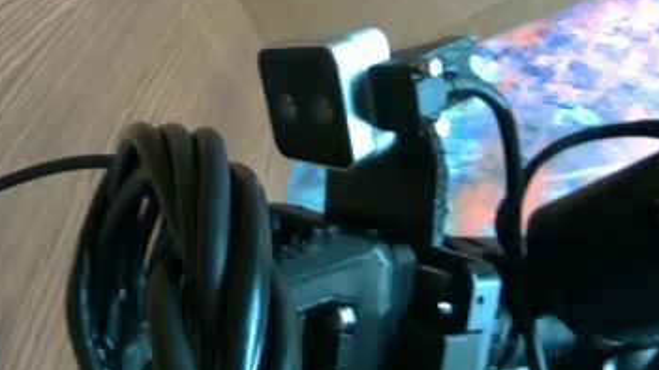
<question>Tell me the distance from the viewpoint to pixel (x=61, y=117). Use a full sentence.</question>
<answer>From where the picture was taken, pixel (x=61, y=117) is about 44 cm away.</answer>
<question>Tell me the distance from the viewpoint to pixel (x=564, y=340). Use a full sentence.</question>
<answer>From where the picture was taken, pixel (x=564, y=340) is about 24 cm away.</answer>
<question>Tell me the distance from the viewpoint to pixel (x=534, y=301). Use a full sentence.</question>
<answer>From where the picture was taken, pixel (x=534, y=301) is about 23 cm away.</answer>
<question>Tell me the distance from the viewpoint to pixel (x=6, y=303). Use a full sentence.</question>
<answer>From where the picture was taken, pixel (x=6, y=303) is about 34 cm away.</answer>
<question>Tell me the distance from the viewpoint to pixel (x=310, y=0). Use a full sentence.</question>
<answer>From where the picture was taken, pixel (x=310, y=0) is about 85 cm away.</answer>
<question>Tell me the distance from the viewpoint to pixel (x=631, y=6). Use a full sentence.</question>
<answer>From where the picture was taken, pixel (x=631, y=6) is about 84 cm away.</answer>
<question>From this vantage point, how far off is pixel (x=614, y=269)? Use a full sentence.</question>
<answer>The camera sees pixel (x=614, y=269) at a depth of 21 cm.</answer>
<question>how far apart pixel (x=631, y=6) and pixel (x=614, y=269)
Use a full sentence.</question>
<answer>The actual distance between pixel (x=631, y=6) and pixel (x=614, y=269) is close to 74 cm.</answer>
